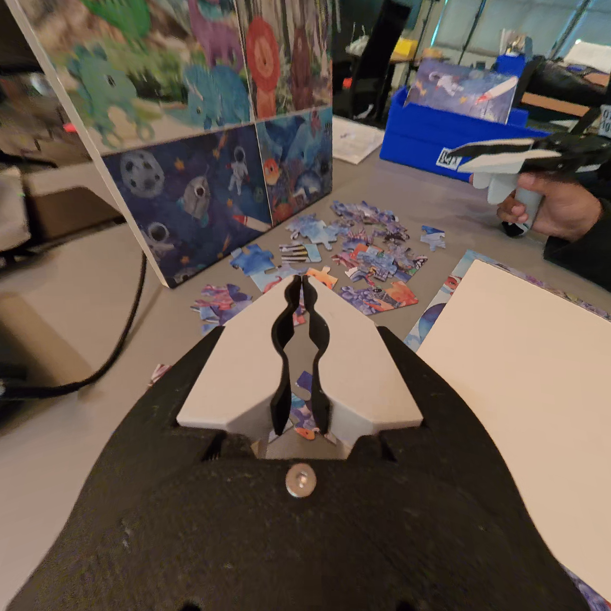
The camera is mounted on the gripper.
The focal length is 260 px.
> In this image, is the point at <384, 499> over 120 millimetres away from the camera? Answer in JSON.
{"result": false}
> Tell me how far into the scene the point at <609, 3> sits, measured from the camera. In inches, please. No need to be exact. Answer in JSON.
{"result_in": 151}
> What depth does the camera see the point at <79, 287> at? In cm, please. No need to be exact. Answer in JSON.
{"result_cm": 23}
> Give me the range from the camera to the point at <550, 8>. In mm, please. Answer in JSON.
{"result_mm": 4119}
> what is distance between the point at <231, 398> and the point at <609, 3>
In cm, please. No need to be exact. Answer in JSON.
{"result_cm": 745}
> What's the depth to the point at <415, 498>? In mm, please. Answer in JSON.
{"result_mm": 48}
